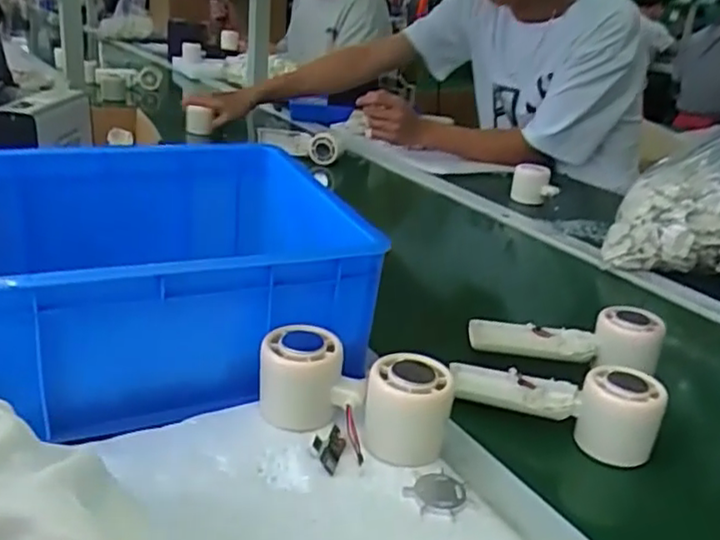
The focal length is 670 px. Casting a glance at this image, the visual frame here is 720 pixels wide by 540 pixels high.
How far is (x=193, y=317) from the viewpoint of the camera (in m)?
0.437

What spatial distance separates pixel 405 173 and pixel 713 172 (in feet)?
1.832

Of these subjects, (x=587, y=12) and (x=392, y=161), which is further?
(x=392, y=161)

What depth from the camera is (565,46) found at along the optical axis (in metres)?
1.171

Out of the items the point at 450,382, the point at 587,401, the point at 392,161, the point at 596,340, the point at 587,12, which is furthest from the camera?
the point at 392,161

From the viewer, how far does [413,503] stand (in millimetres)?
399

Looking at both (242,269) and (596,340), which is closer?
(242,269)

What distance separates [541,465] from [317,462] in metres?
0.199

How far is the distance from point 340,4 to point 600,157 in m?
0.955

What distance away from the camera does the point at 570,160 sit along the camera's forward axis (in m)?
1.284

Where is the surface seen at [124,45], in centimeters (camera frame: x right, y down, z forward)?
(-81.7, -78.0, 231.3)

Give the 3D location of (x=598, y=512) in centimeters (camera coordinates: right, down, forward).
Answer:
(17.6, 17.9, 49.4)

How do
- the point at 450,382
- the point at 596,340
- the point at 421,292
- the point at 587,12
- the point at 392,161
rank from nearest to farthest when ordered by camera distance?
the point at 450,382 < the point at 596,340 < the point at 587,12 < the point at 392,161 < the point at 421,292

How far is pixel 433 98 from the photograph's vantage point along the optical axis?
1546 mm

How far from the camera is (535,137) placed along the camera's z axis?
1237 millimetres

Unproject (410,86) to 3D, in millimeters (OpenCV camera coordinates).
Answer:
(118, -432, 1568)

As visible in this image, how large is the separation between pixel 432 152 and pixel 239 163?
692 mm

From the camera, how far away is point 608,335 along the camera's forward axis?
22.95 inches

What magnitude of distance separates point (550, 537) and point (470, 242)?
1.017 meters

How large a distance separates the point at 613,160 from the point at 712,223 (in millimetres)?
573

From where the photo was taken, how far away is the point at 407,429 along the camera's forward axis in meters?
0.425

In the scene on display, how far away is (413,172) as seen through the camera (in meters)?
1.258

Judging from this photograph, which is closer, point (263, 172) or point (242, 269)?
point (242, 269)
